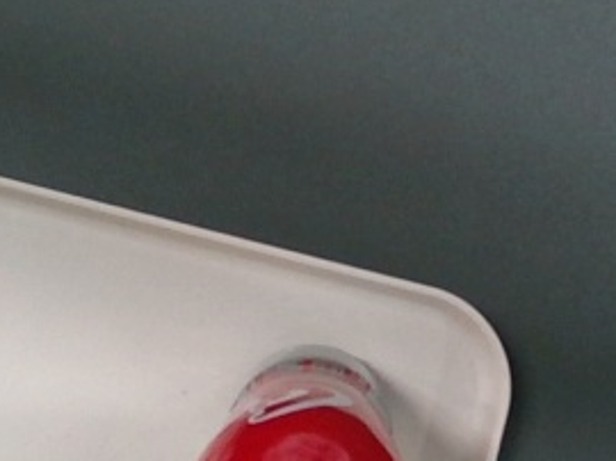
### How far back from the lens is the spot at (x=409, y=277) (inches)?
12.5in

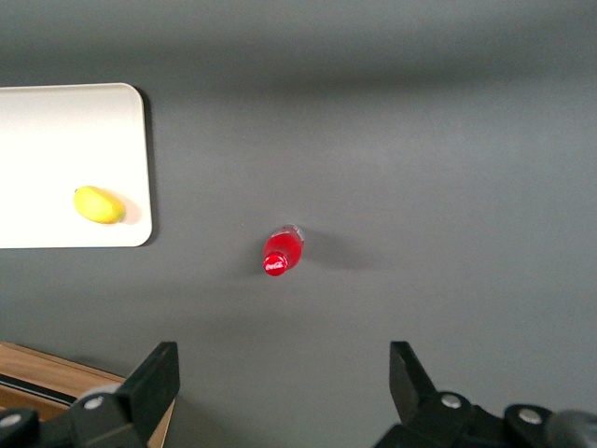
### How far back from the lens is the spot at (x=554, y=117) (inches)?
22.0in

